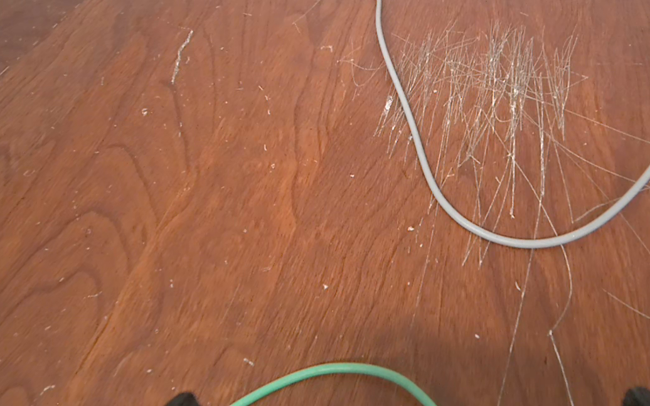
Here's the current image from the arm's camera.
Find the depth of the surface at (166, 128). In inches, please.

Approx. 10.3 in

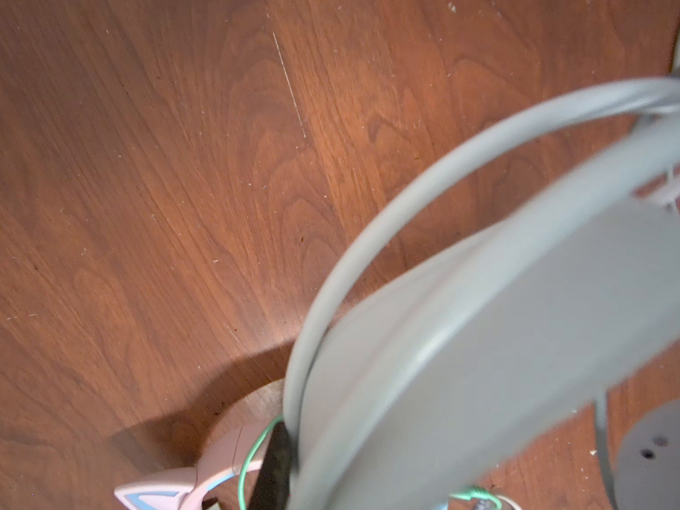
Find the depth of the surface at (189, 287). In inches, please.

Approx. 7.0 in

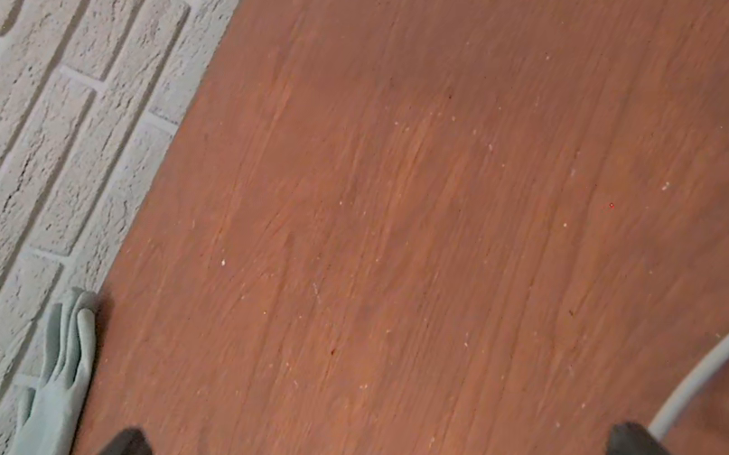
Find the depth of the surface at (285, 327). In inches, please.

Approx. 13.1 in

